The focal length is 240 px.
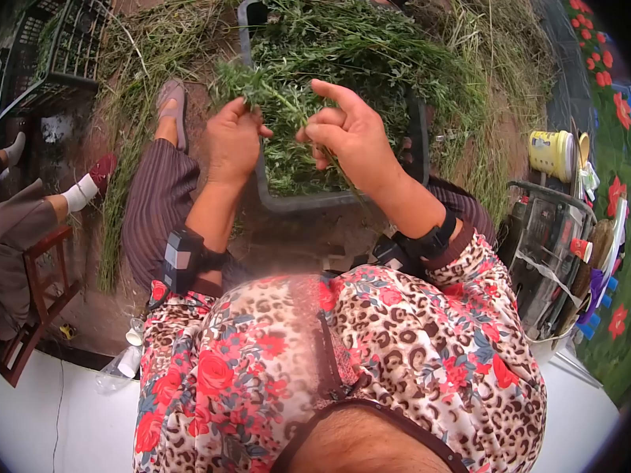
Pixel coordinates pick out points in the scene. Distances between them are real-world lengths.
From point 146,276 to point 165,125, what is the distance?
417mm

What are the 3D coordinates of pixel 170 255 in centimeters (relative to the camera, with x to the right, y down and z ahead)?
(-14.2, 1.9, 20.9)

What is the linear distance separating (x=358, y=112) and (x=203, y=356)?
0.885 ft

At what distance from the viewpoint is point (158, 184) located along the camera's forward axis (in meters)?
0.358

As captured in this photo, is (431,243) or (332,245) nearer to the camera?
(431,243)

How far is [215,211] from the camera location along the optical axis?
25.3 centimetres

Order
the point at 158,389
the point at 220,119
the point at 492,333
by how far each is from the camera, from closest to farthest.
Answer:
the point at 158,389 → the point at 492,333 → the point at 220,119

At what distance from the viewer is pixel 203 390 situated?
5.75 inches

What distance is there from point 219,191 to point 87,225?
75.7 centimetres

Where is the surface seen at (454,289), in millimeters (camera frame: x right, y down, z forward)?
(178, 67, 269)

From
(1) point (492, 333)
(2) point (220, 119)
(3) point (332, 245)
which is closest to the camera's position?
(1) point (492, 333)

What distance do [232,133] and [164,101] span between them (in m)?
0.469

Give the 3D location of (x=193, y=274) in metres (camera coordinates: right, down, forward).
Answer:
(-0.135, 0.043, 0.245)

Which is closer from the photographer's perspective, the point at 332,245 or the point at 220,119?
the point at 220,119

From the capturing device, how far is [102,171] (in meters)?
0.493

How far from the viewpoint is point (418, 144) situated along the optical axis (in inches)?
18.80

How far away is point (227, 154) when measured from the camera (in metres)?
0.240

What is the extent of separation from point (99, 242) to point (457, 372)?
3.218 ft

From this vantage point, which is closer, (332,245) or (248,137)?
(248,137)

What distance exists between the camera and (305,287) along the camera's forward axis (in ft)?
0.900

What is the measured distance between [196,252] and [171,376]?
0.130 m

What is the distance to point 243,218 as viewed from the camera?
70.8 centimetres

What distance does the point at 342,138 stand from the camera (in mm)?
219
